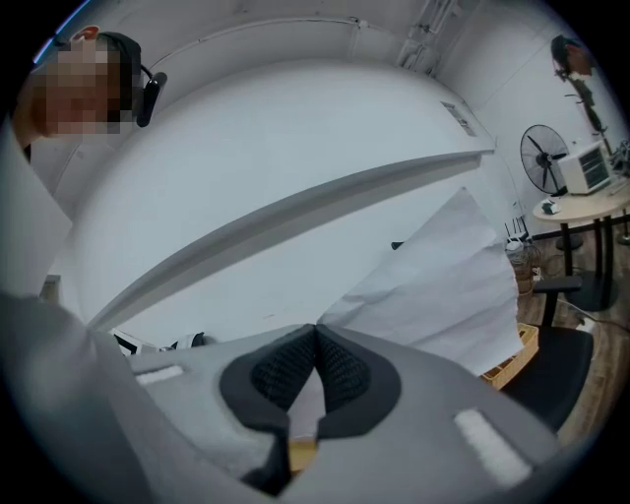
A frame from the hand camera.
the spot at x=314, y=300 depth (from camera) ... 826 mm
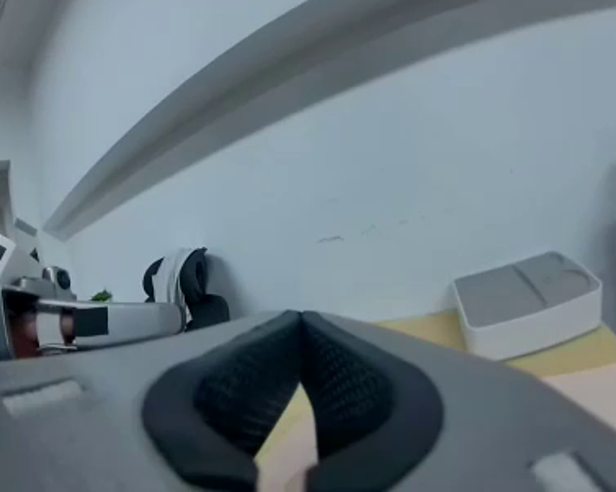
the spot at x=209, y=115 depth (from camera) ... 710 mm
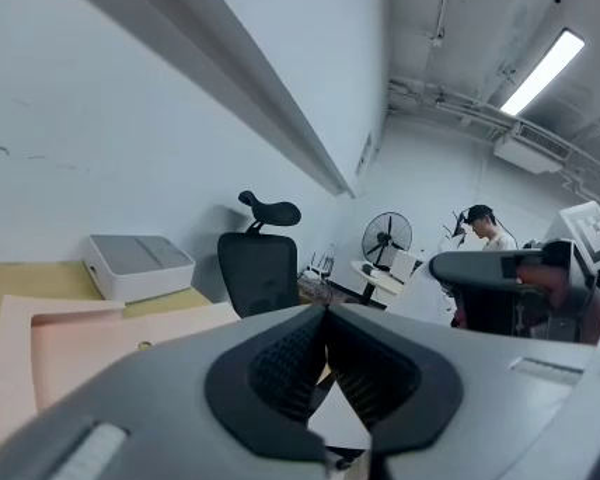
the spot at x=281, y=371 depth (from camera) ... 83 mm
